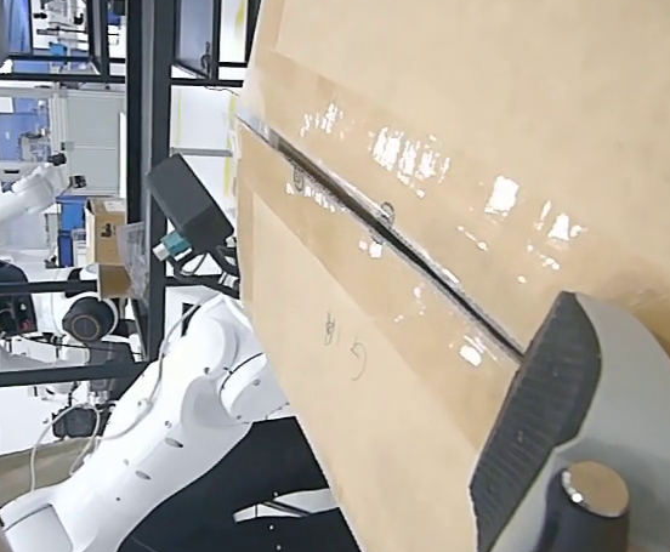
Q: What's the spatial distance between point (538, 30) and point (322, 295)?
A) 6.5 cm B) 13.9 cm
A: B) 13.9 cm
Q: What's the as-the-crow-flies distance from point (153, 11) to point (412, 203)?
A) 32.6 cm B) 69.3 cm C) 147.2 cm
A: B) 69.3 cm
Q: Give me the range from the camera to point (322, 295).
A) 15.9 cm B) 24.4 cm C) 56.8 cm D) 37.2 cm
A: B) 24.4 cm
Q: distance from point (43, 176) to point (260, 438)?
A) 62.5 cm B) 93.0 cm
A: B) 93.0 cm
